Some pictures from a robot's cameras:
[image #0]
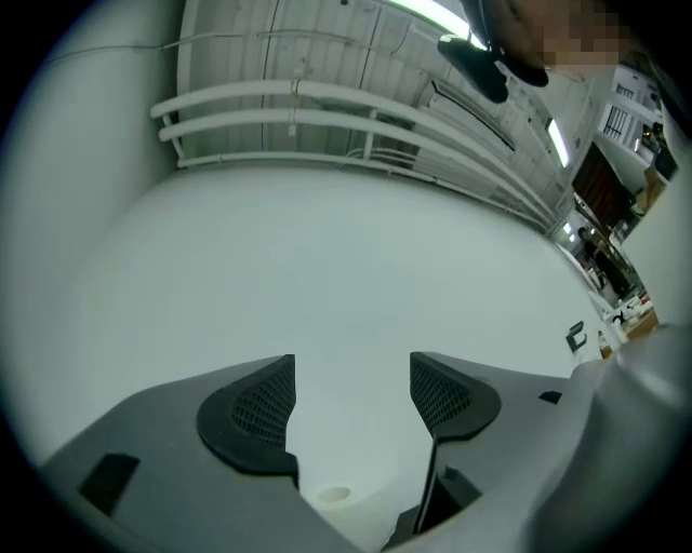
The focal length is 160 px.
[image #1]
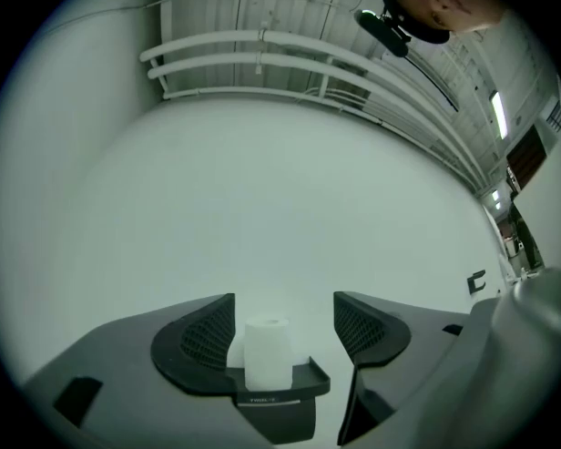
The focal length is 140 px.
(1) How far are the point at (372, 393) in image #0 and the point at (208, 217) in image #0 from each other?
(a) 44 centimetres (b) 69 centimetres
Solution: b
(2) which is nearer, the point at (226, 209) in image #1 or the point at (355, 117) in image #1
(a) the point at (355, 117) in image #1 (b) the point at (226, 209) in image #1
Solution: b
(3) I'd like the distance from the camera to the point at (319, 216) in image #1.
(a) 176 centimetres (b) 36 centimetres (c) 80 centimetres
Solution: b
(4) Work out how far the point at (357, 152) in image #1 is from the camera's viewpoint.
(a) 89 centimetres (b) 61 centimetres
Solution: b
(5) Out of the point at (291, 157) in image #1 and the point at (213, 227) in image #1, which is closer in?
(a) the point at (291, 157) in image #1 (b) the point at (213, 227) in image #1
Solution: b
